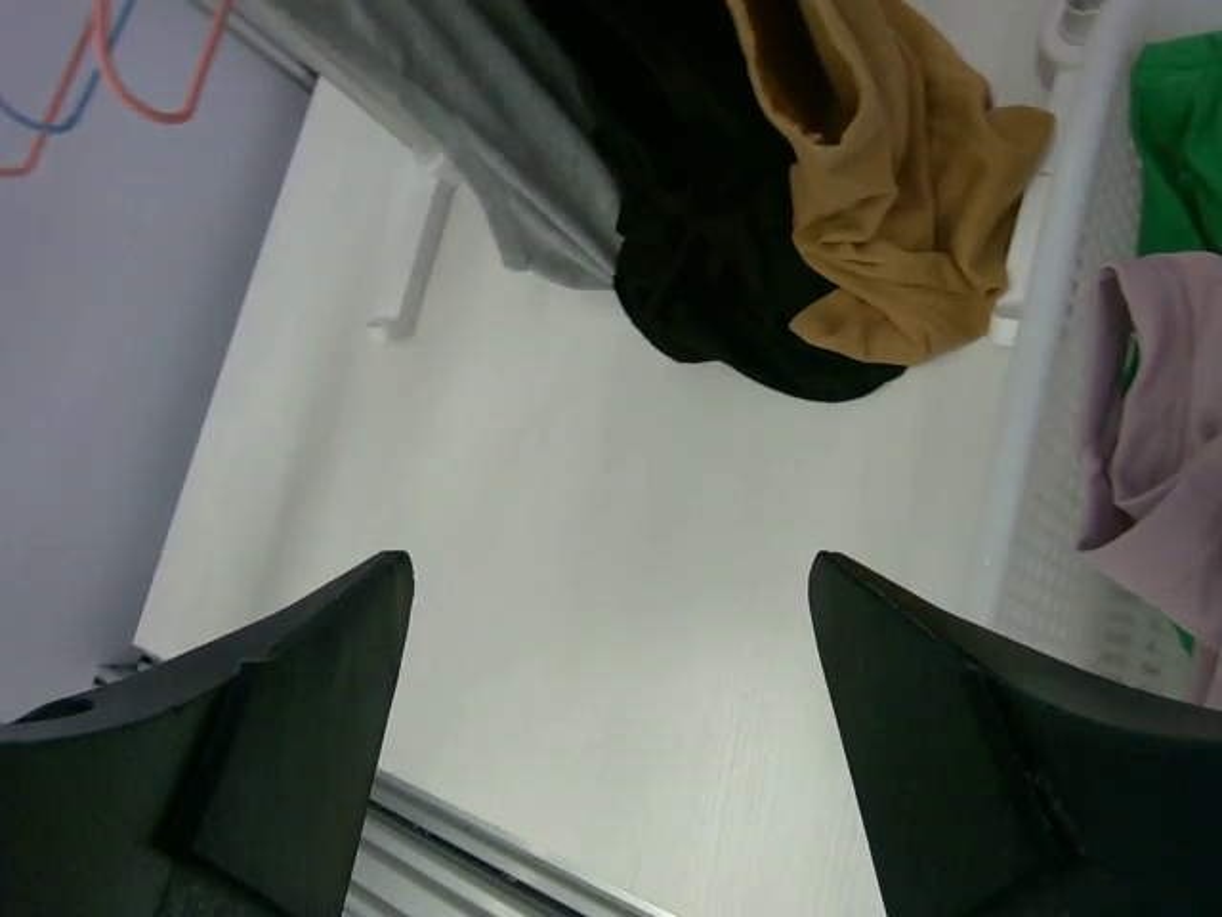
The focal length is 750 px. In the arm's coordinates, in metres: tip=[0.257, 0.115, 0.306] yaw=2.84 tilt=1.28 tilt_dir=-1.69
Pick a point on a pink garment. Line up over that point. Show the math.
Pink garment: pixel (1152, 440)
Where the gripper would land: (914, 673)
Error right in the picture ≈ 0.118 m
Error up in the picture ≈ 0.080 m
Picture right, in the arm's axes = (cos(yaw), sin(yaw)) = (cos(2.84), sin(2.84)) = (-0.955, 0.297)
Picture up, in the arm's axes = (-sin(yaw), cos(yaw)) = (-0.297, -0.955)
Move = error right × picture right + error up × picture up = 0.118 × (-0.955, 0.297) + 0.080 × (-0.297, -0.955) = (-0.136, -0.041) m
Target = tip + move = (0.257, 0.115) + (-0.136, -0.041) = (0.121, 0.074) m
Distance to move = √((-0.136)² + (-0.041)²) = 0.142 m
Lined up already (within 0.02 m)? 0.142 ≥ 0.02, so no
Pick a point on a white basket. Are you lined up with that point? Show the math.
White basket: pixel (1033, 591)
Where the gripper would land: (914, 673)
Error right in the picture ≈ 0.064 m
Error up in the picture ≈ 0.023 m
Picture right, in the arm's axes = (cos(yaw), sin(yaw)) = (cos(2.84), sin(2.84)) = (-0.955, 0.297)
Picture up, in the arm's axes = (-sin(yaw), cos(yaw)) = (-0.297, -0.955)
Move = error right × picture right + error up × picture up = 0.064 × (-0.955, 0.297) + 0.023 × (-0.297, -0.955) = (-0.068, -0.003) m
Target = tip + move = (0.257, 0.115) + (-0.068, -0.003) = (0.189, 0.112) m
Distance to move = √((-0.068)² + (-0.003)²) = 0.068 m
Lined up (within 0.02 m)? 0.068 ≥ 0.02, so no
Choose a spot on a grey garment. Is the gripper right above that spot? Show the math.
Grey garment: pixel (468, 67)
Where the gripper would land: (914, 673)
Error right in the picture ≈ -0.139 m
Error up in the picture ≈ 0.298 m
Picture right, in the arm's axes = (cos(yaw), sin(yaw)) = (cos(2.84), sin(2.84)) = (-0.955, 0.297)
Picture up, in the arm's axes = (-sin(yaw), cos(yaw)) = (-0.297, -0.955)
Move = error right × picture right + error up × picture up = -0.139 × (-0.955, 0.297) + 0.298 × (-0.297, -0.955) = (0.044, -0.326) m
Target = tip + move = (0.257, 0.115) + (0.044, -0.326) = (0.301, -0.211) m
Distance to move = √(0.044² + (-0.326)²) = 0.329 m
Lined up (within 0.02 m)? 0.329 ≥ 0.02, so no
